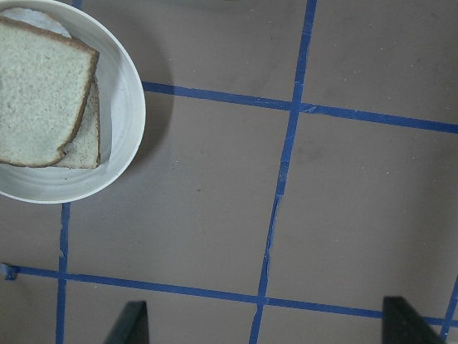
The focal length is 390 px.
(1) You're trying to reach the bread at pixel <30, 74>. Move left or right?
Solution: left
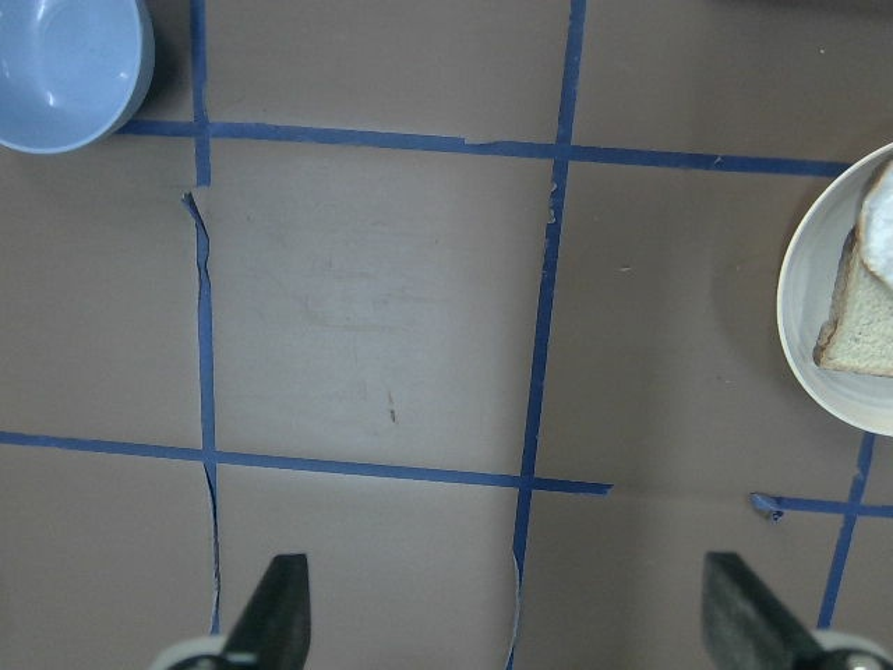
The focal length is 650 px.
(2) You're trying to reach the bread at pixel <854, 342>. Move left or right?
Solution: right
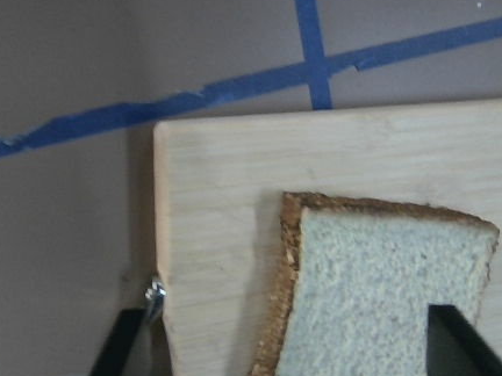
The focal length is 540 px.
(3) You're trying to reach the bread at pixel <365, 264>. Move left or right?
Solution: right
